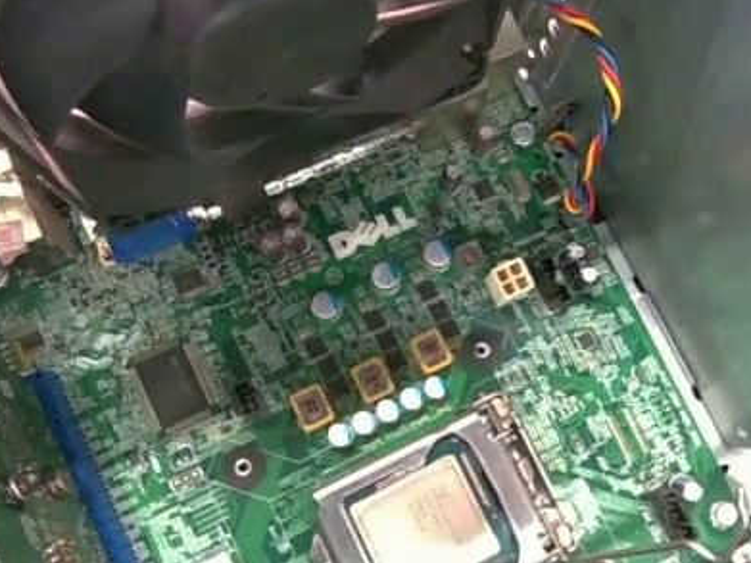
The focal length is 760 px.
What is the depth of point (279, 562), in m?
0.207
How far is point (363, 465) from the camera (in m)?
0.213
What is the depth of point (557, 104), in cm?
24.4
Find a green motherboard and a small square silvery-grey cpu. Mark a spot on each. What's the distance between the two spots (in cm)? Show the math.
Green motherboard: pixel (252, 402), depth ≈ 21.0 cm
Small square silvery-grey cpu: pixel (417, 523), depth ≈ 20.9 cm
Gap across the image ≈ 5.7 cm
Depth gap = 21.0 - 20.9 = 0.1 cm
Total distance = sqrt(gap across the image^2 + depth gap^2) = sqrt(5.7^2 + 0.1^2) = 5.7 cm
